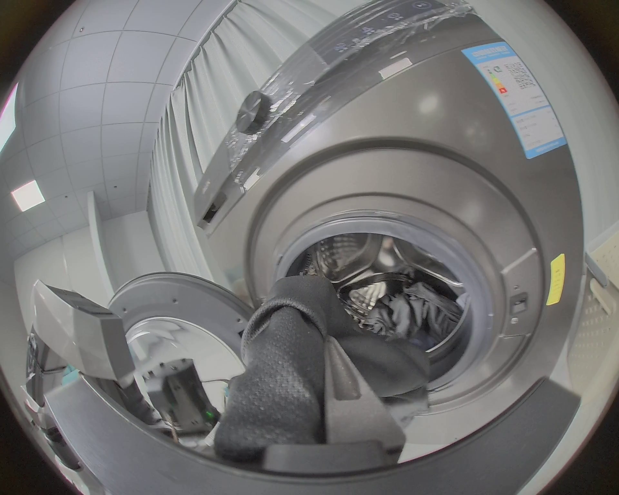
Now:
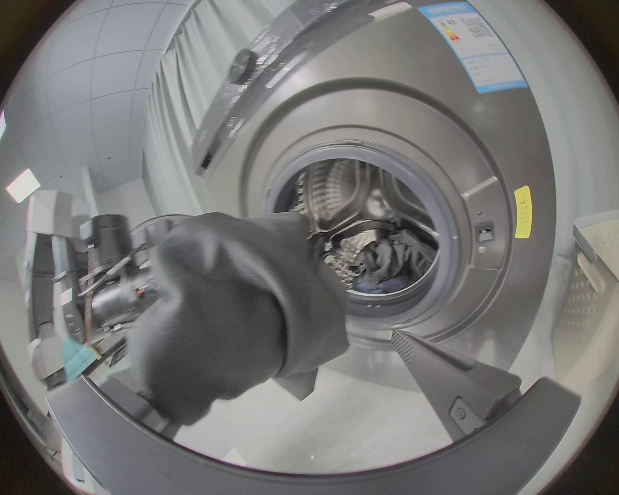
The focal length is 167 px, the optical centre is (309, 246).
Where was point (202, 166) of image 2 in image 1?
[205, 219]
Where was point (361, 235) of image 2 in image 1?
[373, 286]
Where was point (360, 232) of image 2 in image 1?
[371, 284]
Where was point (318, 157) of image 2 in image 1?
[339, 229]
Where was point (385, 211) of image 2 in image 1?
[396, 261]
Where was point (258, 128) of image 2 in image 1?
[268, 188]
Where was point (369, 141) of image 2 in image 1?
[401, 212]
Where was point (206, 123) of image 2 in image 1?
[211, 173]
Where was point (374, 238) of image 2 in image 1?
[387, 290]
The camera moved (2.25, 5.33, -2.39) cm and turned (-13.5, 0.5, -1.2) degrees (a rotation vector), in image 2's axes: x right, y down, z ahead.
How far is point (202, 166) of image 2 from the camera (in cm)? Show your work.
Same point in image 1: (205, 219)
Lens distortion: too large to triangulate
Depth by eye ~ 34.6 cm
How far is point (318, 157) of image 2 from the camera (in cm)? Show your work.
Same point in image 1: (339, 229)
Lens distortion: too large to triangulate
Depth by eye ~ 20.3 cm
